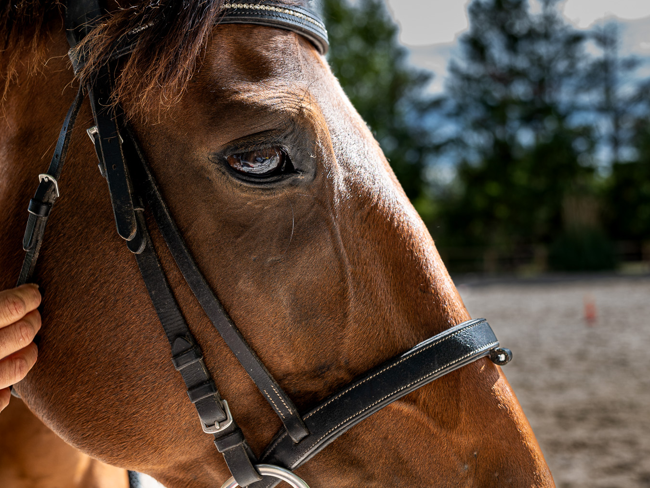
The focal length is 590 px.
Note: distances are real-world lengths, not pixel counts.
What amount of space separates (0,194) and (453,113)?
3466cm

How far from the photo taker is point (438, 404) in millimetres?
1199

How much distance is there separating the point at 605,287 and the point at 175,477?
19654 millimetres

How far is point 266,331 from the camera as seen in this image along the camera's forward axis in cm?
118

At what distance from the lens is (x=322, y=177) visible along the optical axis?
1.22 meters

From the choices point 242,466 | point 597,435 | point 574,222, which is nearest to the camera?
point 242,466

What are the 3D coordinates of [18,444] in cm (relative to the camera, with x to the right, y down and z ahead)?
(-96, 63, 182)

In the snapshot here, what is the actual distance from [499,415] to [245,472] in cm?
53

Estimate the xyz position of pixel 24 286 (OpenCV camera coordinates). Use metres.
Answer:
(-0.61, 0.09, 1.18)

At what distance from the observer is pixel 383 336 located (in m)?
1.21

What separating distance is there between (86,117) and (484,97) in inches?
1357

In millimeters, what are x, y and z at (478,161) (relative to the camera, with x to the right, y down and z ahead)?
(8639, -4657, 33310)

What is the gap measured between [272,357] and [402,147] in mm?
31616

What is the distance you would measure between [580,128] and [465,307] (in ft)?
114

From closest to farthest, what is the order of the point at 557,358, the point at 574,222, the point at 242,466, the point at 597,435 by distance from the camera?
the point at 242,466, the point at 597,435, the point at 557,358, the point at 574,222

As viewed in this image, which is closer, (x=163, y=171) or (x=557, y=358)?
(x=163, y=171)

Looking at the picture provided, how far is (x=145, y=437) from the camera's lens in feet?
3.94

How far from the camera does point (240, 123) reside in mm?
1177

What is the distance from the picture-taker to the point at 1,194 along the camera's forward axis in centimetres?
130

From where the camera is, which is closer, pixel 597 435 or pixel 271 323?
pixel 271 323

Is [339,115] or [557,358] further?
[557,358]

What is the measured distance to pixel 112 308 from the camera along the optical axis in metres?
1.21

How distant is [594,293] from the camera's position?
17284 millimetres
